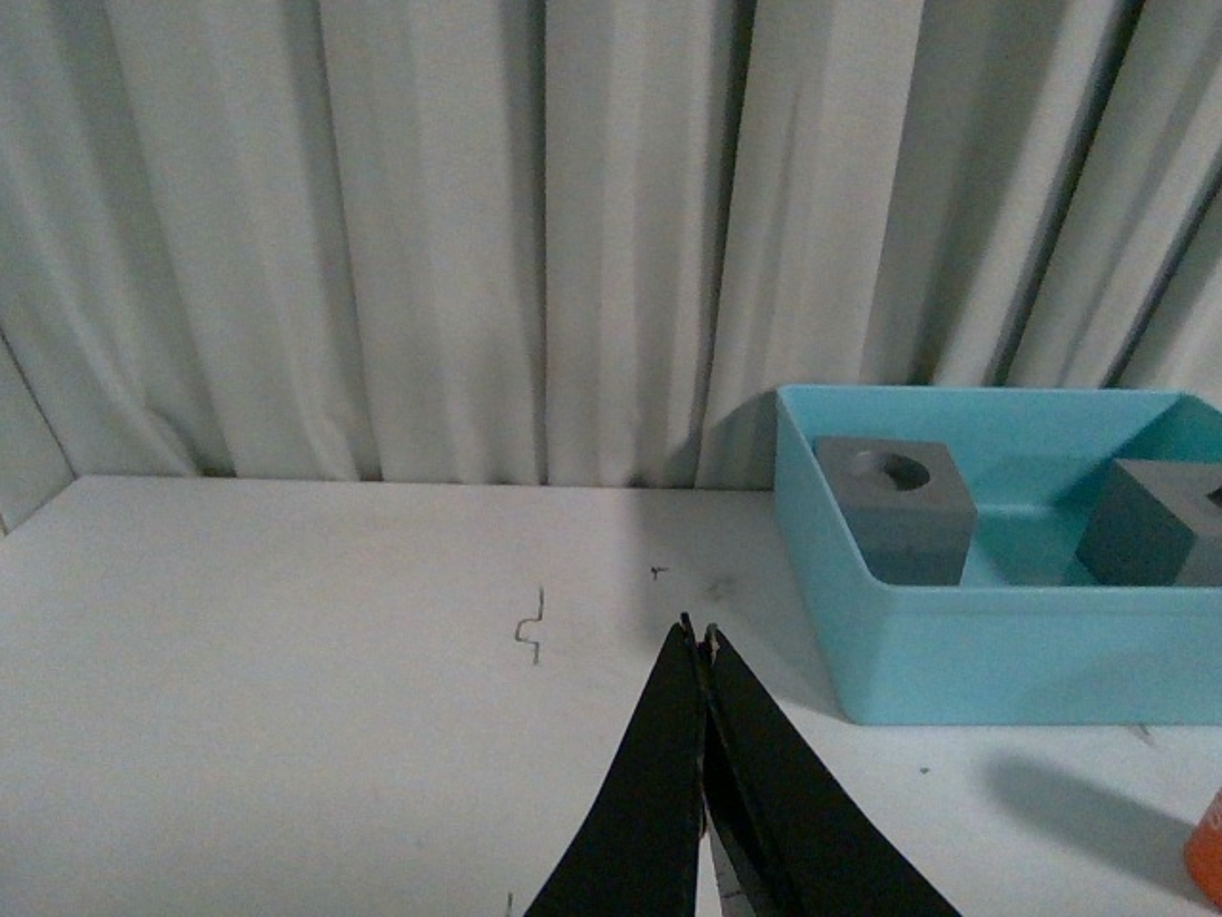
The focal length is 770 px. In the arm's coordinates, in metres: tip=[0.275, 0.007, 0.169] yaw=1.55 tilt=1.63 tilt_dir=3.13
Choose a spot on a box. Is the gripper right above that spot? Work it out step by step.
Box: pixel (892, 663)
Spot straight below the gripper: below the picture
Offset right in the picture: about 0.141 m
Offset up in the picture: about 0.220 m
Picture right, in the arm's axes = (cos(yaw), sin(yaw)) = (cos(1.55), sin(1.55)) = (0.021, 1.000)
Picture up, in the arm's axes = (-sin(yaw), cos(yaw)) = (-1.000, 0.021)
Move = offset right * picture right + offset up * picture up = 0.141 * (0.021, 1.000) + 0.220 * (-1.000, 0.021) = (-0.217, 0.146) m
Goal = tip + move = (0.275, 0.007) + (-0.217, 0.146) = (0.058, 0.153) m
Distance to move = sqrt((-0.217)^2 + 0.146^2) = 0.262 m
Lined up (within 0.02 m)? 0.262 >= 0.02, so no
